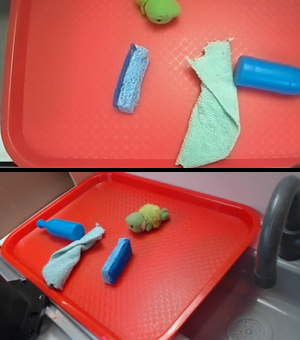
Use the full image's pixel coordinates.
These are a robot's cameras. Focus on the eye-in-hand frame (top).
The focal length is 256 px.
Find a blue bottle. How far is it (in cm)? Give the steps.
Pixel: (279, 78)
Edge pixels: (282, 94), (288, 65)
Size in pixels = √((288 - 282)² + (94 - 65)²) = 30 px
True size ≈ 3.4 cm
Distance = focal length × true size / size in pixels = 256 × 3.4 / 30 = 29.0 cm
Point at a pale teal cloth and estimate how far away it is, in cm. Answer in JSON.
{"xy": [213, 108], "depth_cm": 29.6}
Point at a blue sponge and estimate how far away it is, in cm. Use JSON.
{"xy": [132, 78], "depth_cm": 29.1}
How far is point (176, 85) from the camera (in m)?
0.308
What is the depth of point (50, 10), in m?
0.317
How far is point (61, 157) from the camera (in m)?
0.299
